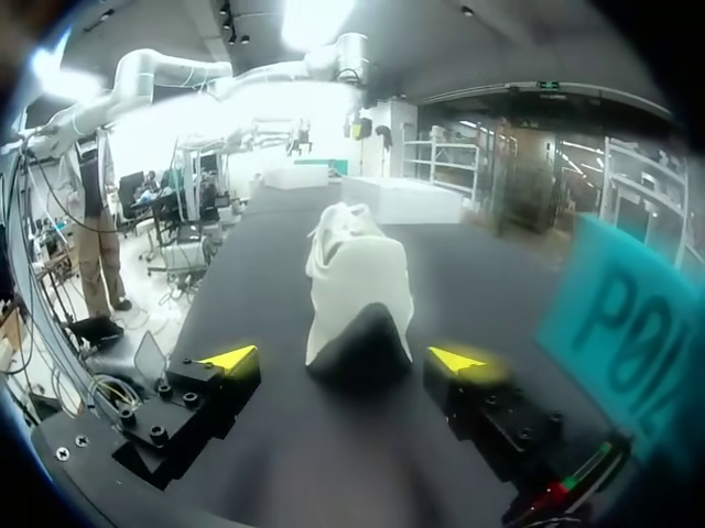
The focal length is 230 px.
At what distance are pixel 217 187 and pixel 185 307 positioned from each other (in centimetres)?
268.1

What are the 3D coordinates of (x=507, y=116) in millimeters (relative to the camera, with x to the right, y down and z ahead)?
(2949, -2751, 2777)

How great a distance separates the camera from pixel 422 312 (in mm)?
260

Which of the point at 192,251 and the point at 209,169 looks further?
the point at 209,169

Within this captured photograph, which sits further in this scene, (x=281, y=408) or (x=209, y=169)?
(x=209, y=169)

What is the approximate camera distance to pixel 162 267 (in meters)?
1.767

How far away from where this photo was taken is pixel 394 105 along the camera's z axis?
423.6 centimetres

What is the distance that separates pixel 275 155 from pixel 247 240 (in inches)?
152.58

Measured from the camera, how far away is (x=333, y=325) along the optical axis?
0.533 feet

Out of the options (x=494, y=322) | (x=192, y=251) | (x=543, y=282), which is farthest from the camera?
(x=192, y=251)

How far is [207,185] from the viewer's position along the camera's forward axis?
3.261m

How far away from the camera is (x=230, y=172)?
347.5 centimetres

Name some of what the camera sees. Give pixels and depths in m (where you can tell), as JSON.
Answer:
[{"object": "teal box", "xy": [627, 330]}, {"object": "shoe", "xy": [355, 281], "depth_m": 0.148}]

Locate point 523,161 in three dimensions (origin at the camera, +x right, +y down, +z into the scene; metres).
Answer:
(3.165, -1.878, 2.894)

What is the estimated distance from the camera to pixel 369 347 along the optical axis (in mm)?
158

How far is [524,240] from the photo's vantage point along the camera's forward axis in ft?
9.813

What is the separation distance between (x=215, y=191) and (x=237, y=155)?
2.456ft

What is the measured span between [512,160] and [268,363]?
4.179 meters
